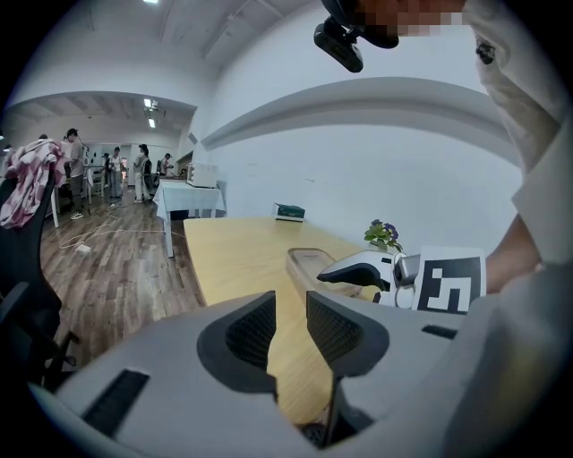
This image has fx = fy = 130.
> What's the distance to the surface at (266, 115) from the camera position? Measure in centimetres. Answer in a sentence.
In camera coordinates, the surface at (266, 115) has a depth of 90.7 cm.
> Camera-wise, the surface at (315, 190) or the surface at (322, 343), which is closer? Answer in a sentence.
Between the surface at (315, 190) and the surface at (322, 343), the one that comes first in depth is the surface at (322, 343).
> Compute the norm of the vector from the surface at (337, 253) to the surface at (266, 115). Measure in centimetres. Answer in a sentence.
As the crow flies, the surface at (337, 253) to the surface at (266, 115) is 114.9 cm.
> how far away is the surface at (235, 168) from the camera in this shot
Measure in centimetres. Answer in a sentence.
From the viewpoint of this photo, the surface at (235, 168) is 130.6 cm away.
> How much distance separates the camera from the surface at (398, 163)? Measure in centimetres. Answer in a sentence.
The estimated depth of the surface at (398, 163) from the camera is 46.0 cm.
> Please tell me the depth of the surface at (337, 253) as seen from the camera. Measure in centimetres. Answer in a sentence.
The range from the camera to the surface at (337, 253) is 45.4 cm.
> The surface at (315, 190) and the surface at (322, 343): distance? Measure in centimetres. Answer in a sentence.
The segment joining the surface at (315, 190) and the surface at (322, 343) has a length of 74.1 cm.
